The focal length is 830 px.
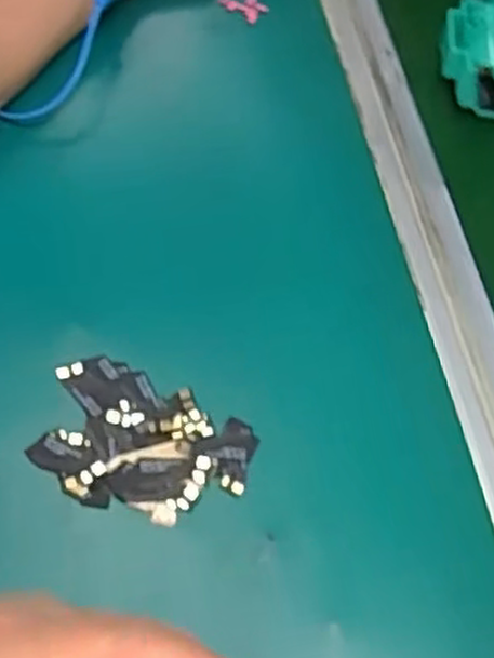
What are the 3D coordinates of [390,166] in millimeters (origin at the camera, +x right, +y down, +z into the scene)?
(83, -95, 483)

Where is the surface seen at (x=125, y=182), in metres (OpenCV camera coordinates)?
(-0.079, -0.097, 0.538)

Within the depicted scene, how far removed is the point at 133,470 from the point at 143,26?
30.1 centimetres

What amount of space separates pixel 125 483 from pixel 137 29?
0.997 ft

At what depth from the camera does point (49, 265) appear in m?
0.52

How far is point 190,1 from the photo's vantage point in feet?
1.77

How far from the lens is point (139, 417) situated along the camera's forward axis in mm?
390

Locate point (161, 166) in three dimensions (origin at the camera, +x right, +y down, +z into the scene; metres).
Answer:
(-0.057, -0.109, 0.547)

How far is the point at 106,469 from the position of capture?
37.6 centimetres

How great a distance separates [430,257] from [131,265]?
0.20 m

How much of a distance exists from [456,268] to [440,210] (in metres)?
0.04

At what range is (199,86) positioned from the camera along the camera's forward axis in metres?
0.54

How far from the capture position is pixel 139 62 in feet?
1.74

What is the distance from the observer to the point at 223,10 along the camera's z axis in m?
0.54

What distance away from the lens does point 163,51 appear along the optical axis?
53.3 cm

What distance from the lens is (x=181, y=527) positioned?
0.37 meters

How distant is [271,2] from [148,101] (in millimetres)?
108
